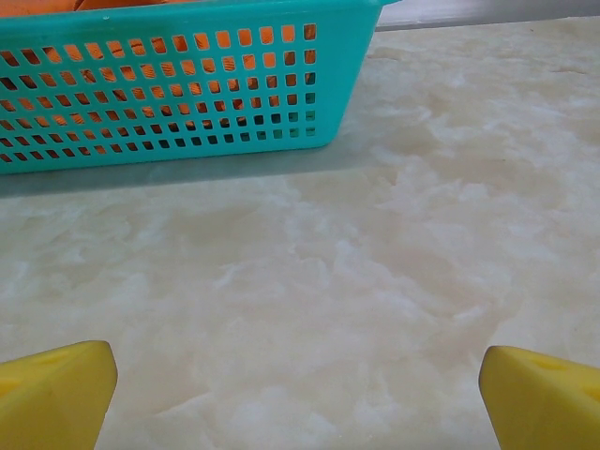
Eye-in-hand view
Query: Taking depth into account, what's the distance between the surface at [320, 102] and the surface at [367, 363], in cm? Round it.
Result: 15 centimeters
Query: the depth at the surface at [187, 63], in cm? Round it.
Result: 19 centimeters
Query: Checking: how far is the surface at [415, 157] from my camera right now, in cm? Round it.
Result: 25 centimeters
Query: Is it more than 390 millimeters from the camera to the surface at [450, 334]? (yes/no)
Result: no
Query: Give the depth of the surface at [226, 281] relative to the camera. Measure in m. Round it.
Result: 0.19 meters
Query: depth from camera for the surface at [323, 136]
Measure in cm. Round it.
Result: 25 centimeters
